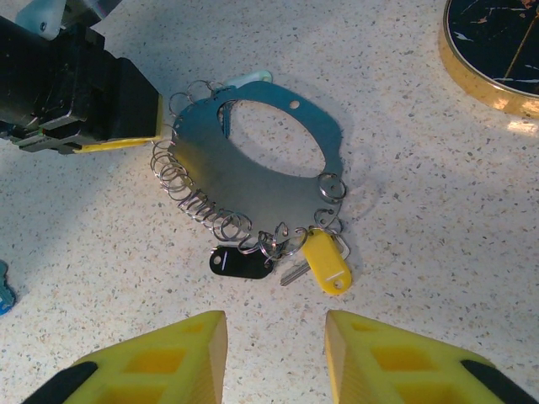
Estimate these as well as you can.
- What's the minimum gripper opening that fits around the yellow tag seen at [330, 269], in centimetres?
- The yellow tag seen at [330, 269]: about 2.2 centimetres.
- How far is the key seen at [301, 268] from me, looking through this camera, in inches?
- About 9.1 inches.
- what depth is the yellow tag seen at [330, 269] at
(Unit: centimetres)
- About 22.1 centimetres from the camera.
